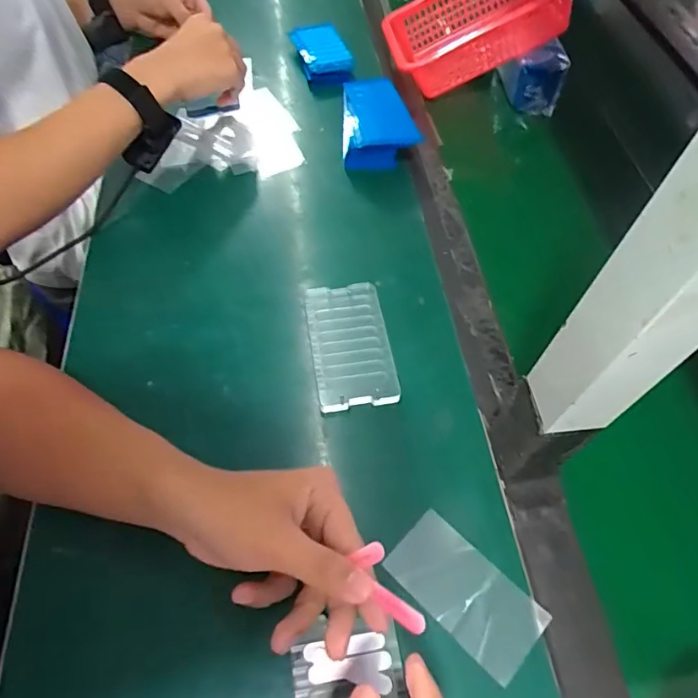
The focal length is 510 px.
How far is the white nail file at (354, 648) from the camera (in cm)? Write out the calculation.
Opposite edges: (303, 654), (385, 639)
Physical span ~ 5.3 cm
Span in the image = sqrt((385 - 303)**2 + (654 - 639)**2) = 83 px
Depth = focal length * physical span / span in the image = 510 * 5.3 / 83 = 32.6 cm
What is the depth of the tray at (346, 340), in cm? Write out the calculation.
Opposite edges: (343, 287), (361, 406)
Physical span ~ 10.5 cm
Span in the image = sqrt((361 - 343)**2 + (406 - 287)**2) = 120 px
Depth = focal length * physical span / span in the image = 510 * 10.5 / 120 = 44.6 cm
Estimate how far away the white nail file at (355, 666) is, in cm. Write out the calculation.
Opposite edges: (307, 671), (390, 666)
Physical span ~ 5.1 cm
Span in the image = sqrt((390 - 307)**2 + (671 - 666)**2) = 83 px
Depth = focal length * physical span / span in the image = 510 * 5.1 / 83 = 31.3 cm
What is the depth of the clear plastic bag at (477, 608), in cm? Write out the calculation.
Opposite edges: (401, 540), (528, 654)
Physical span ~ 11.7 cm
Span in the image = sqrt((528 - 401)**2 + (654 - 540)**2) = 171 px
Depth = focal length * physical span / span in the image = 510 * 11.7 / 171 = 34.9 cm
